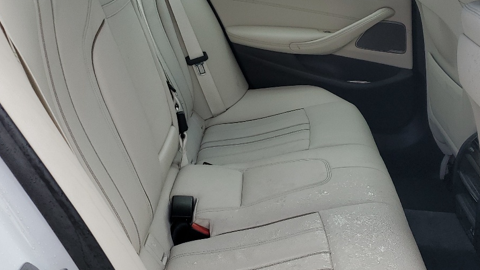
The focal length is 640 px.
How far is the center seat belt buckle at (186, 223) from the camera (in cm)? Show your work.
Edge pixels: (177, 195), (177, 244)
Actual size ≈ 11.4 cm
Size in pixels = 244 - 195 = 49 px
Depth = focal length × actual size / size in pixels = 640 × 11.4 / 49 = 148.9 cm
